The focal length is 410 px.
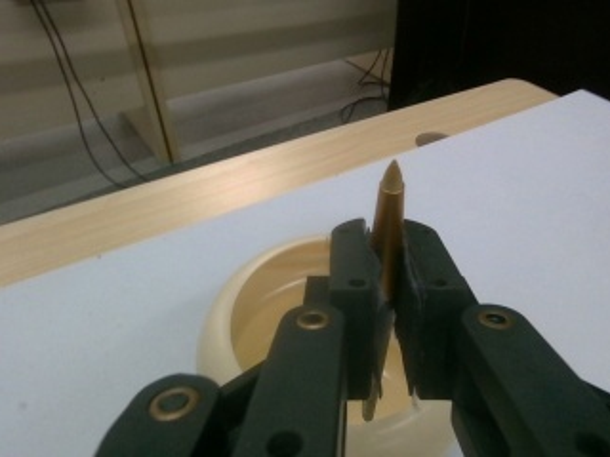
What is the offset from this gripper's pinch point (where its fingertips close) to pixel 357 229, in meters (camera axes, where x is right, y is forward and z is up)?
(-0.007, -0.008, 0.006)

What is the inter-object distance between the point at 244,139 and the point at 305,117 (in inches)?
12.25

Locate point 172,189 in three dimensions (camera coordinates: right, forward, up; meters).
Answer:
(-0.121, 0.390, 0.036)

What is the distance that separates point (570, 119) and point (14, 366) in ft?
1.85

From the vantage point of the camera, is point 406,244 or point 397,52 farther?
point 397,52

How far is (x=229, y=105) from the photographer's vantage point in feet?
5.38

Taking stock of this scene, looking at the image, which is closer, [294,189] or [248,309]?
[248,309]

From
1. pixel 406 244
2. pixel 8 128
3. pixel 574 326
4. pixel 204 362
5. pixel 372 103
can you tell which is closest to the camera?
pixel 406 244

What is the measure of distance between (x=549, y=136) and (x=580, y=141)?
0.106 ft

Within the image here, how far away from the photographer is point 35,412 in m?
0.22

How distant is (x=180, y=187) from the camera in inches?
15.41

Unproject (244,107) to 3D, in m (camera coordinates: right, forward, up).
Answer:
(-0.236, 1.666, 0.483)

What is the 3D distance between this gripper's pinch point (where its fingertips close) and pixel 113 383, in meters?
0.19

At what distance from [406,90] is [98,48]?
0.96 metres

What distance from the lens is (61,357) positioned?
243mm

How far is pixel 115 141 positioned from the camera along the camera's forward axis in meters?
1.42

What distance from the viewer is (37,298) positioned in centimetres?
27.3

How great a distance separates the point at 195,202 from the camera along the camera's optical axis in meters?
0.38

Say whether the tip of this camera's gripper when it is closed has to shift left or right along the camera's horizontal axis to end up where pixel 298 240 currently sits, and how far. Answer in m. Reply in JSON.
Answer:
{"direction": "left", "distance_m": 0.023}

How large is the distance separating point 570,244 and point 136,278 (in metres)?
0.33

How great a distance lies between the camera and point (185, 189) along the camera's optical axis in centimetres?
39.0

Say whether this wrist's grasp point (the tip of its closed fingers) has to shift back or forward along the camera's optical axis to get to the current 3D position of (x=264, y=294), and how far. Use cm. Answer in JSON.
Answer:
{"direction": "forward", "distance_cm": 5.9}

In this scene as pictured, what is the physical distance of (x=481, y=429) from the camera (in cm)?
6.5

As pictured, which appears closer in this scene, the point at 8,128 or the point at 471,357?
the point at 471,357

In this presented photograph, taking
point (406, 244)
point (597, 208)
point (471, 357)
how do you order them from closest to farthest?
point (471, 357) → point (406, 244) → point (597, 208)

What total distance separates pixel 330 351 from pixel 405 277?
32 mm

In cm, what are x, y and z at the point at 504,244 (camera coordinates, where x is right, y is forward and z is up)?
(15.6, 31.0, -1.3)
